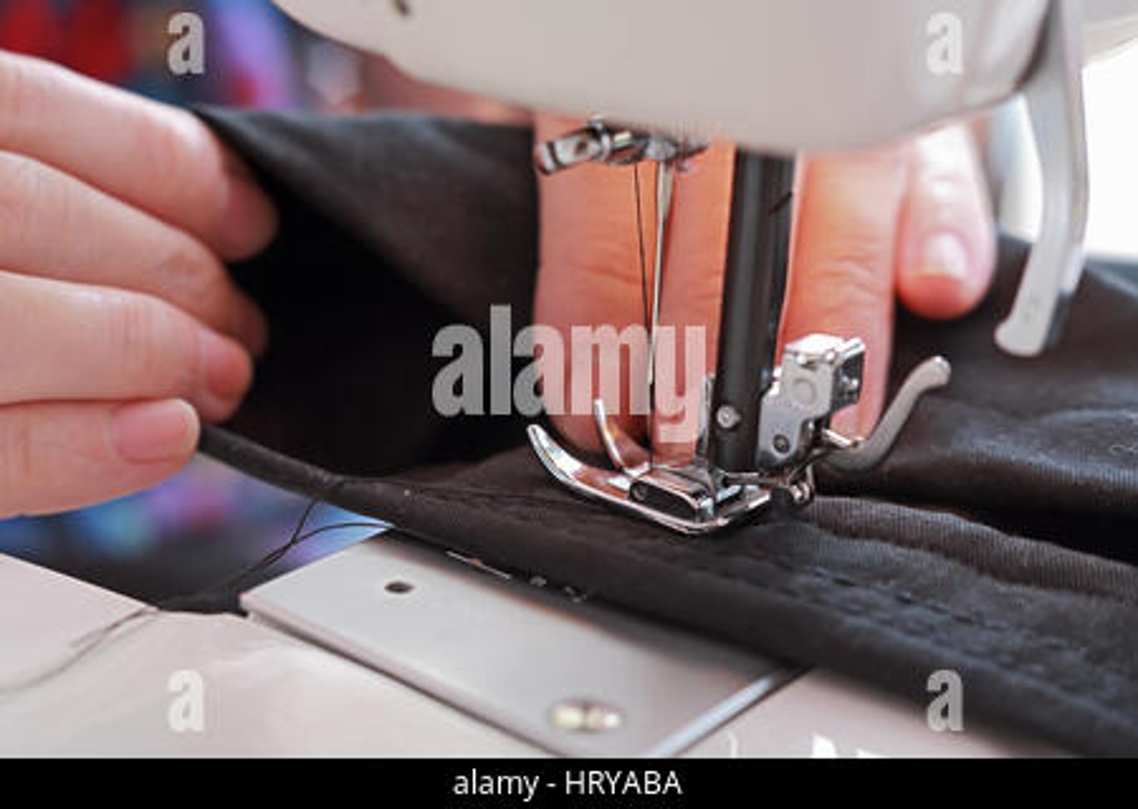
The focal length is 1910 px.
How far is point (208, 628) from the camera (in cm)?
22.1
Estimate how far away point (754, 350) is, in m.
0.224
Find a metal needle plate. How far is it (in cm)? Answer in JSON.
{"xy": [517, 650], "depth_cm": 21.2}
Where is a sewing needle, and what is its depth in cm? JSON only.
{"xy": [658, 264], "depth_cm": 22.7}
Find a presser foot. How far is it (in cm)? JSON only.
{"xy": [777, 451], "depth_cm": 22.5}
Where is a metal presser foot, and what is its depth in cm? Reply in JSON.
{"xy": [747, 377], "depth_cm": 22.4}
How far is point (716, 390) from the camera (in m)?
0.227
